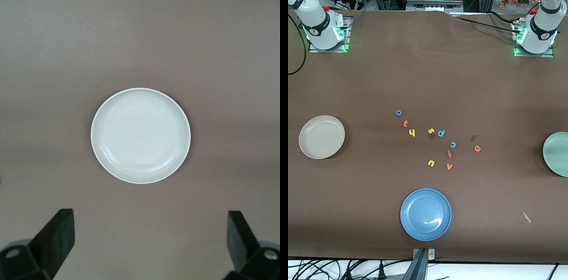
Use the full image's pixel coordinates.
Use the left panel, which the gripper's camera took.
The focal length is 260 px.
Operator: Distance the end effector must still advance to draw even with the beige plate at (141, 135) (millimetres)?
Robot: about 379 millimetres
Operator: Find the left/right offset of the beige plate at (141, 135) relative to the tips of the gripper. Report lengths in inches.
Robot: 1.8 inches left
